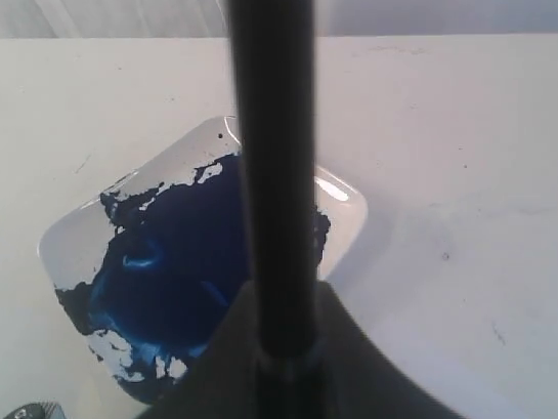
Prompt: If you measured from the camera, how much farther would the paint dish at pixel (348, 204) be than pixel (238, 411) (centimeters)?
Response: ~36.6 cm

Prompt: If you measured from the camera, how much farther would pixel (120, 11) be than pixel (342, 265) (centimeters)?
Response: ~43.7 cm

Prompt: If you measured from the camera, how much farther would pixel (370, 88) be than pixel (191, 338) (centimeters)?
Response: ~17.4 cm

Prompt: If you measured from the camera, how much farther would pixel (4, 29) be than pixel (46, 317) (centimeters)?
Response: ~56.5 cm

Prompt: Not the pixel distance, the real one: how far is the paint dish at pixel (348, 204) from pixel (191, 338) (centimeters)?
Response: ~17.2 cm

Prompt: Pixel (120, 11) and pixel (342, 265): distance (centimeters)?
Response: ~66.2 cm

